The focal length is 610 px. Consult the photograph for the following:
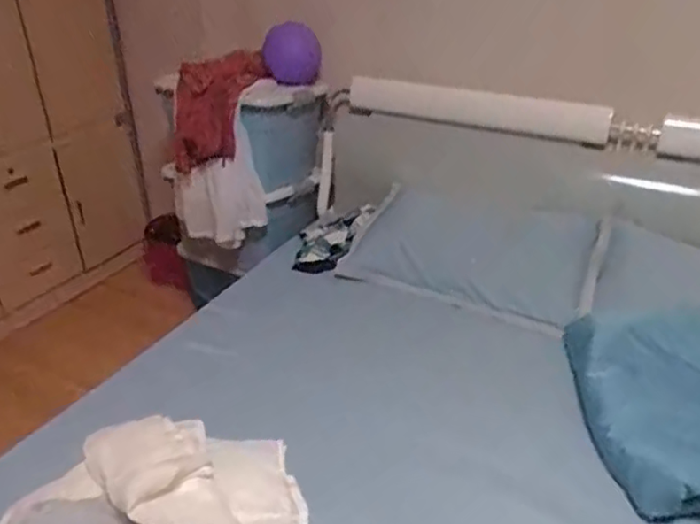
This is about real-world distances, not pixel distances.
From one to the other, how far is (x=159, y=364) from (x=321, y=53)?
0.992 meters

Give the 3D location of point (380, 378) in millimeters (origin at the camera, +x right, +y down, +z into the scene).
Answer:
(83, 315, 1659)

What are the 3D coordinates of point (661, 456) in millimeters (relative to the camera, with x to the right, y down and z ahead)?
(578, 361, 1139)

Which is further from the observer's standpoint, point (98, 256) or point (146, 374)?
point (98, 256)

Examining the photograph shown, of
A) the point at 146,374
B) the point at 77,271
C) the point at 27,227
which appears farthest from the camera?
the point at 77,271

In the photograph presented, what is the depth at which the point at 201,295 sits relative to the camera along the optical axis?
234.2 centimetres

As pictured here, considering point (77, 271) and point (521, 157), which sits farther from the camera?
point (77, 271)

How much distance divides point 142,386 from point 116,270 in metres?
1.044

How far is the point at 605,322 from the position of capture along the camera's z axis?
1.378 meters

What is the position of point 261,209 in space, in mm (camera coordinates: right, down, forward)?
(-283, -169, 1970)

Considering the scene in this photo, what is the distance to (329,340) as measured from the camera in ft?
5.553

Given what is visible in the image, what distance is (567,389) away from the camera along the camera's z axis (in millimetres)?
1540

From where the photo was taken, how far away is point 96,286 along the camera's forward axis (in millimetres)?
2504

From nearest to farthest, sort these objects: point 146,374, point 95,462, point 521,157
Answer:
point 95,462, point 146,374, point 521,157

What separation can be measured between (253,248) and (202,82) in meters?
0.593

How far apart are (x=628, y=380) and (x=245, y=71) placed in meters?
1.320

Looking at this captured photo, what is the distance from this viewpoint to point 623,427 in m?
1.191

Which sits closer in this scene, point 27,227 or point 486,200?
point 486,200

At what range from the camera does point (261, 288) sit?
1.739m

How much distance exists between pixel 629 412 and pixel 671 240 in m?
0.684

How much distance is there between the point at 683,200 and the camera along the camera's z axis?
1.690 meters

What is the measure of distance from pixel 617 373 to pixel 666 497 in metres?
0.270

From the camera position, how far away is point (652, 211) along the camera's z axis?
169.8 cm
